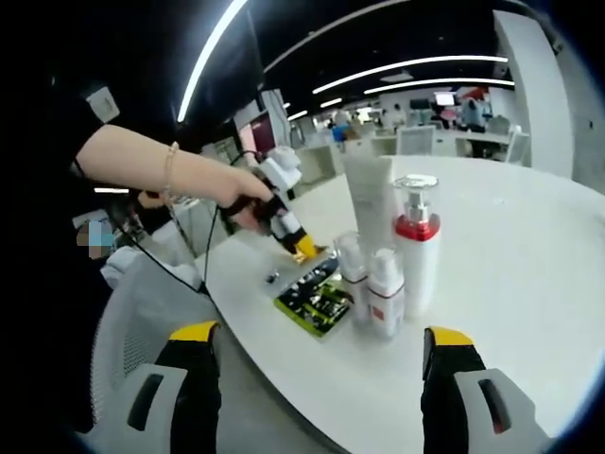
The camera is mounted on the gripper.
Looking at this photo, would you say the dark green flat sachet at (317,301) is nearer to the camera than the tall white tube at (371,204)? no
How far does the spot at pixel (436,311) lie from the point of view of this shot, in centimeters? It's roughly 20.4 centimeters from the lens.
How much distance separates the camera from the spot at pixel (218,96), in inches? It's 27.2 inches away.
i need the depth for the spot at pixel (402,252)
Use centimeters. It's 16.9 centimeters away.
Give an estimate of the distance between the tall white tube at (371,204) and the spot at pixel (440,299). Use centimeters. Estimated: 16.5 centimeters.
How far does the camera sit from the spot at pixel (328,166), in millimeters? 3323 millimeters from the camera.
